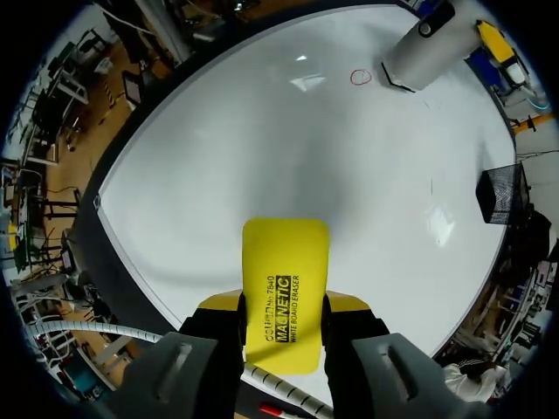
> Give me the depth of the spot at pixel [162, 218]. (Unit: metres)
approx. 0.169 metres
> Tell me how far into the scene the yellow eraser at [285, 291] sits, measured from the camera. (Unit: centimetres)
approx. 8.8 centimetres
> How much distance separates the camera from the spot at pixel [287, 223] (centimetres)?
approx. 9.3 centimetres
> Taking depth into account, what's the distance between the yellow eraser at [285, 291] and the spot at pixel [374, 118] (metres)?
approx. 0.197 metres
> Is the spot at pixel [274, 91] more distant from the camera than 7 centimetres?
yes
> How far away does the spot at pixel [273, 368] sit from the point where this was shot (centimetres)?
approx. 8.1 centimetres
